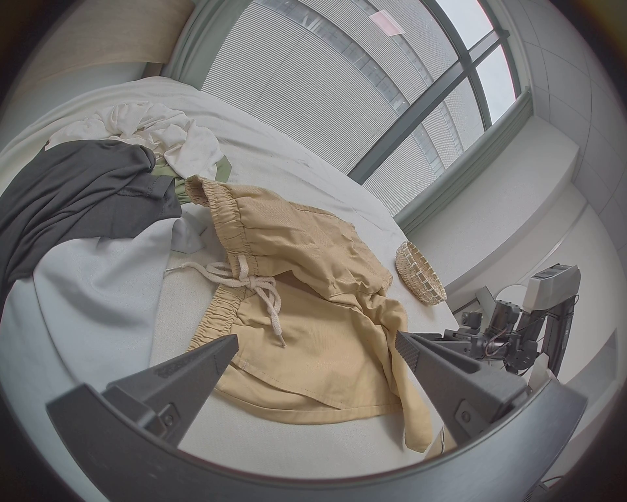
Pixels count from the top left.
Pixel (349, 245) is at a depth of 38.1 centimeters.
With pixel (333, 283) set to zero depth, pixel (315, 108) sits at 71.3 centimeters.
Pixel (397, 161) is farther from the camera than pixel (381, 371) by 105.1 centimeters.
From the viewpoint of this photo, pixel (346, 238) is 39.5 centimeters away.
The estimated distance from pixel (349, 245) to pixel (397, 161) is 135.9 centimeters.
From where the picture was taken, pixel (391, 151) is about 118.5 centimeters away.
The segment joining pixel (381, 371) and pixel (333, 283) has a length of 17.8 centimeters.
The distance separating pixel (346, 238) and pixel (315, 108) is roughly 110.3 centimeters.
